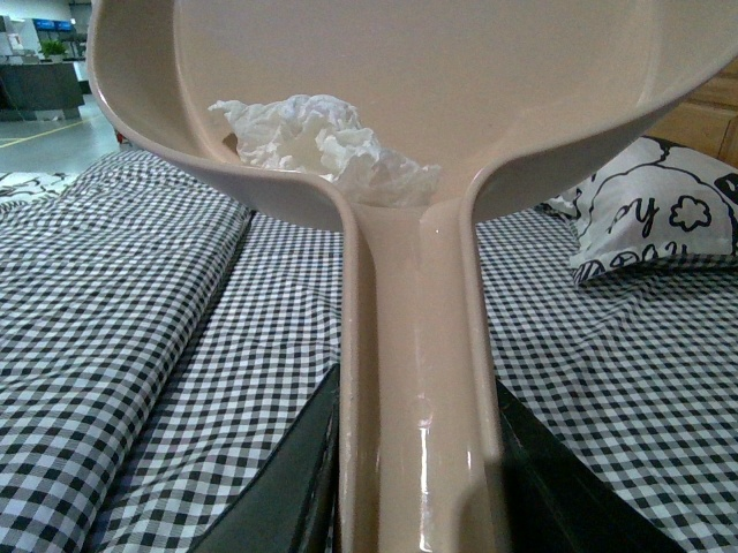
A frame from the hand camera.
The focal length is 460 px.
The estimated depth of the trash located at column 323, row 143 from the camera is 6 inches.
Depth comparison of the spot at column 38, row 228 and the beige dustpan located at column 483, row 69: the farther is the spot at column 38, row 228.
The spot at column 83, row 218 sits 39 inches from the camera.
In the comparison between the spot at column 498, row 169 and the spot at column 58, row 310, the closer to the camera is the spot at column 498, row 169.
